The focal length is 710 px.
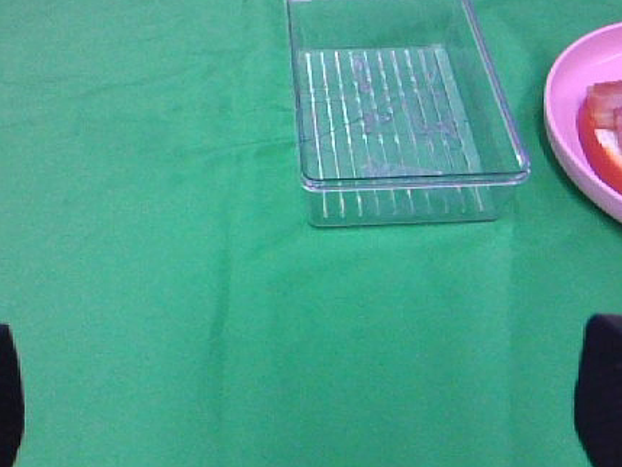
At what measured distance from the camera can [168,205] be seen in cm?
45.1

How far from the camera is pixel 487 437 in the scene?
0.370m

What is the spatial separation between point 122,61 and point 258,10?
12.1 cm

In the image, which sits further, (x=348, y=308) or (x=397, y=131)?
(x=397, y=131)

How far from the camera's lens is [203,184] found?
0.462m

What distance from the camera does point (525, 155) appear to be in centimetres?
42.1

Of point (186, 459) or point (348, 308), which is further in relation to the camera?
point (348, 308)

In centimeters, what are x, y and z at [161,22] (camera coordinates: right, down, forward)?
(-12.0, -17.0, 56.4)

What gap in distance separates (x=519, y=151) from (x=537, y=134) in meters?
0.083

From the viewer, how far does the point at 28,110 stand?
1.636 feet

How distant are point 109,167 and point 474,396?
0.267 metres

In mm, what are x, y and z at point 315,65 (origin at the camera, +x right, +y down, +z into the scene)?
(3, -127, 536)

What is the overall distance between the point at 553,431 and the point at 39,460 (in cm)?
25.4

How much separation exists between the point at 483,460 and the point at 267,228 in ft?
0.583

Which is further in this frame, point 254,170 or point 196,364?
point 254,170

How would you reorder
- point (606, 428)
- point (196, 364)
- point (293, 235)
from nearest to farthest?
point (606, 428) → point (196, 364) → point (293, 235)

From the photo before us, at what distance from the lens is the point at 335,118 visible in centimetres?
50.2

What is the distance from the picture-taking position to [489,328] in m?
0.407

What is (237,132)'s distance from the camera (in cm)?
49.1

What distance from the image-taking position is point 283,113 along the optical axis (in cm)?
50.4

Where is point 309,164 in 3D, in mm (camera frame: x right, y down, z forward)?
(-1, -46, 471)

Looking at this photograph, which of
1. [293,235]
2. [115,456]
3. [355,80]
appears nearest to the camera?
[115,456]

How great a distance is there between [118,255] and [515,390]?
0.773 feet
